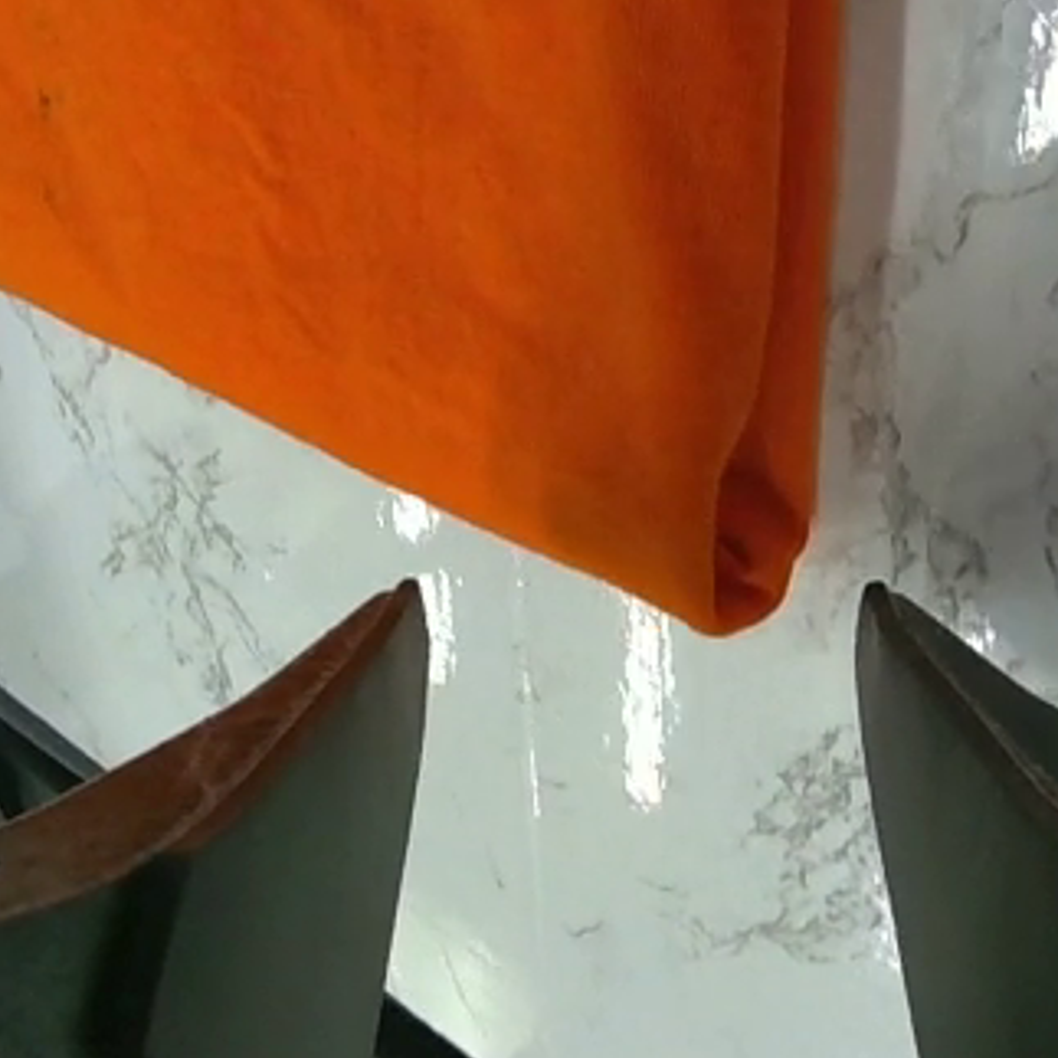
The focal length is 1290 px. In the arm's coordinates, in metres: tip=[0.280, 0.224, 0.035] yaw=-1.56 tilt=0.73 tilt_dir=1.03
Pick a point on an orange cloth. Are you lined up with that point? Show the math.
Orange cloth: pixel (339, 24)
Where the gripper would land if it went straight down: (685, 587)
Error right in the picture ≈ -0.053 m
Error up in the picture ≈ 0.060 m
Picture right, in the arm's axes = (cos(yaw), sin(yaw)) = (cos(-1.56), sin(-1.56)) = (0.011, -1.000)
Picture up, in the arm's axes = (-sin(yaw), cos(yaw)) = (1.000, 0.011)
Move = error right * picture right + error up * picture up = -0.053 * (0.011, -1.000) + 0.060 * (1.000, 0.011) = (0.059, 0.054) m
New position = tip + move = (0.280, 0.224) + (0.059, 0.054) = (0.339, 0.278) m
Length of the move = sqrt(0.059^2 + 0.054^2) = 0.080 m
Lined up (within 0.02 m)? 0.080 >= 0.02, so no
